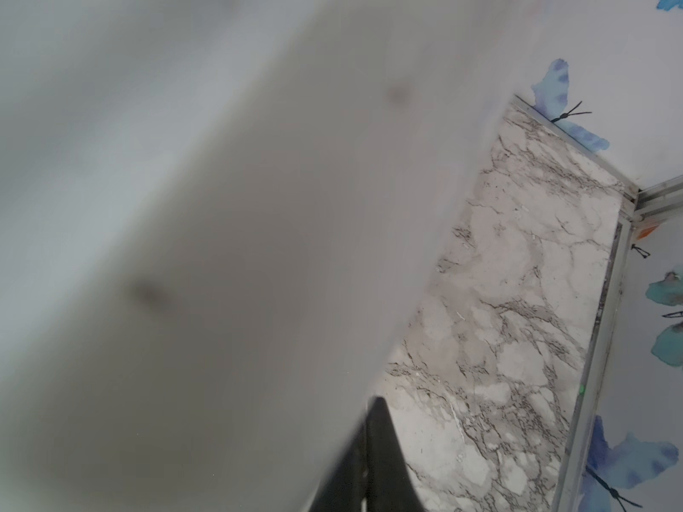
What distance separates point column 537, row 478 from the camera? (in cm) 25.9 cm
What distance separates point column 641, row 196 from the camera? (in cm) 37.9 cm
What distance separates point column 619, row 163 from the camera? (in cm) 37.3 cm
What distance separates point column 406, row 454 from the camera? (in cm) 24.4 cm
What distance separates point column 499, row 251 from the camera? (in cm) 30.2 cm
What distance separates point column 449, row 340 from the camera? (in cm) 27.2 cm
